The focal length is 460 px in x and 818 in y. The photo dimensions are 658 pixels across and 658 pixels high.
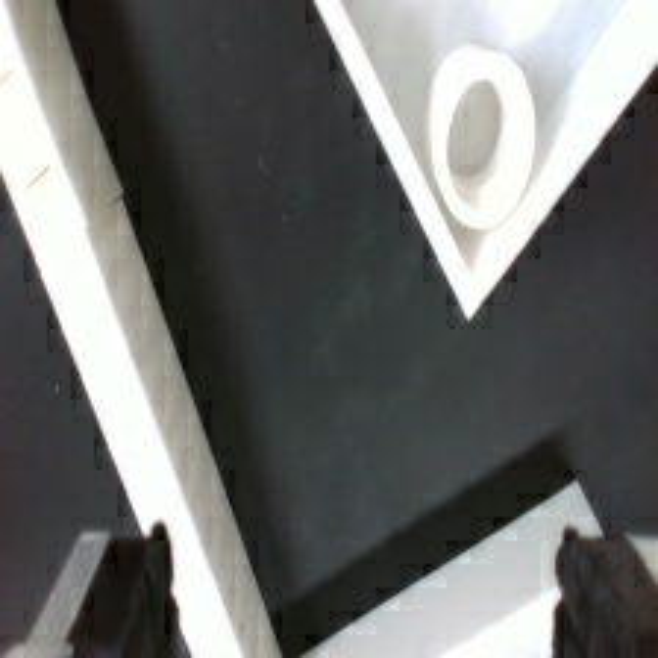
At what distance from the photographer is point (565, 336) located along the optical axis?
0.202m

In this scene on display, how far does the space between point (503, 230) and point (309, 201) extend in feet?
0.246

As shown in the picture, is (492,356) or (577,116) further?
(492,356)

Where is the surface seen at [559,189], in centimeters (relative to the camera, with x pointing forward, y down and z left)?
(15.7, -2.6, -7.6)

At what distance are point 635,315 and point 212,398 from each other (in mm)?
185

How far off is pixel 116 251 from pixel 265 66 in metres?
0.069

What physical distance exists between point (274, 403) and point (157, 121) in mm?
82

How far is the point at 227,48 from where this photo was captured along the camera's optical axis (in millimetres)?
177

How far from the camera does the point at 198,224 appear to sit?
191mm

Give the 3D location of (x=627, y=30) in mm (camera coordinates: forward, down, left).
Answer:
(162, -58, -102)

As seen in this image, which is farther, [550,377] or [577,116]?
[550,377]

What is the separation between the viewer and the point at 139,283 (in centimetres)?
18.7

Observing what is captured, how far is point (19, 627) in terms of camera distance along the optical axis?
232mm

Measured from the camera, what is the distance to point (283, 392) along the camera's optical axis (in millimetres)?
207

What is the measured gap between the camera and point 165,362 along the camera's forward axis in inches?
7.57

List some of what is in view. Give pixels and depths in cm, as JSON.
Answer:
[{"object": "white strip", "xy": [104, 339], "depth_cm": 17.0}]

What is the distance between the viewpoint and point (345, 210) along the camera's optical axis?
0.624 feet
